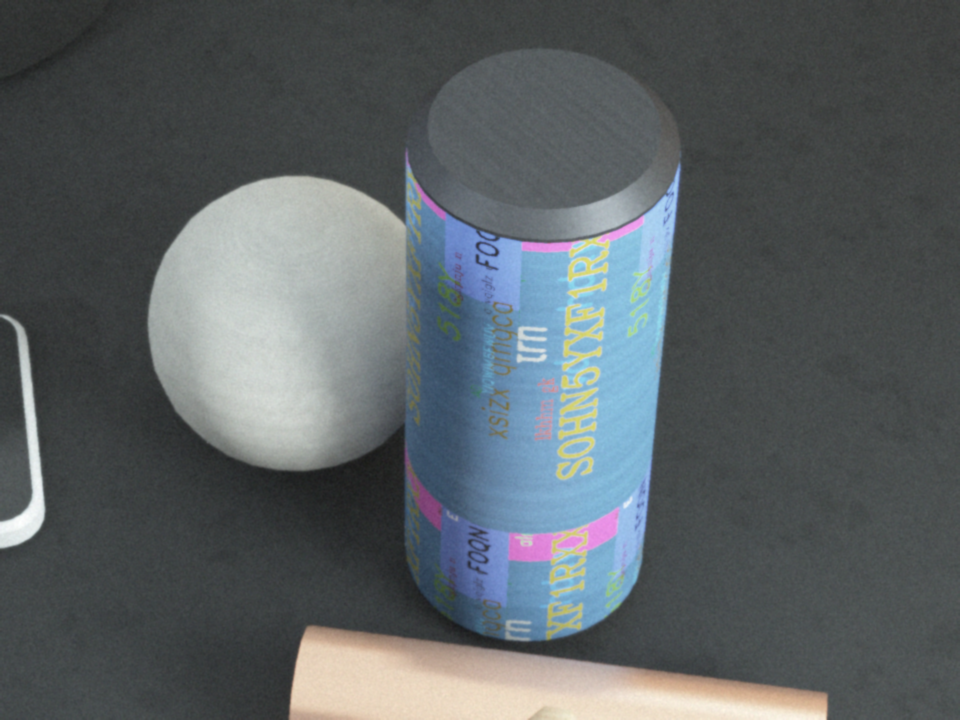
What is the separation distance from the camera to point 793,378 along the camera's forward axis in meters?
0.698

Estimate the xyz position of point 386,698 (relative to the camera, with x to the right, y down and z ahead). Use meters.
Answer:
(-0.019, 0.070, 0.603)

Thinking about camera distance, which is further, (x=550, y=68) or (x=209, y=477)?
(x=209, y=477)

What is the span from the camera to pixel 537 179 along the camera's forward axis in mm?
550

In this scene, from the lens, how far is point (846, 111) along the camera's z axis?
76.1cm

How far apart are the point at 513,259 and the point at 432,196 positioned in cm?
2.0

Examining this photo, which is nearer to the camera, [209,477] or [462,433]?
[462,433]

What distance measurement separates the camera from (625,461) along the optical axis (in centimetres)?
60.6

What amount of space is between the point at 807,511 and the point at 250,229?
14.5 cm

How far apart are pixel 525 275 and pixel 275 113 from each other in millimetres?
219

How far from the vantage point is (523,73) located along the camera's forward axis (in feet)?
1.871

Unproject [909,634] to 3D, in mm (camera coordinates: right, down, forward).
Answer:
(95, 61, 647)

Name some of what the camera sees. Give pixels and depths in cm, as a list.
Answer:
- can [534, 338]: 56.5 cm

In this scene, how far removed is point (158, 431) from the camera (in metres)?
0.683

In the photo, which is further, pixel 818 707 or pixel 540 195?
pixel 818 707

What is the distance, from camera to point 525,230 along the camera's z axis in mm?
545

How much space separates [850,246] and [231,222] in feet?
0.563

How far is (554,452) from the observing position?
591mm
